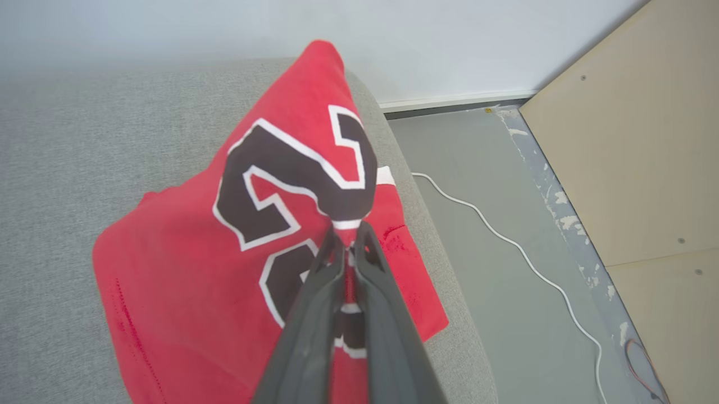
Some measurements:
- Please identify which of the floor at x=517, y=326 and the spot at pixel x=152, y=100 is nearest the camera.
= spot at pixel x=152, y=100
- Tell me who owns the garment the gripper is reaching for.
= Can't tell from the photo.
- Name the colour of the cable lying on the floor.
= White.
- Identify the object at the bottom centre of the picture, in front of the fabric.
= It is the dark grey gripper the camera is mounted with.
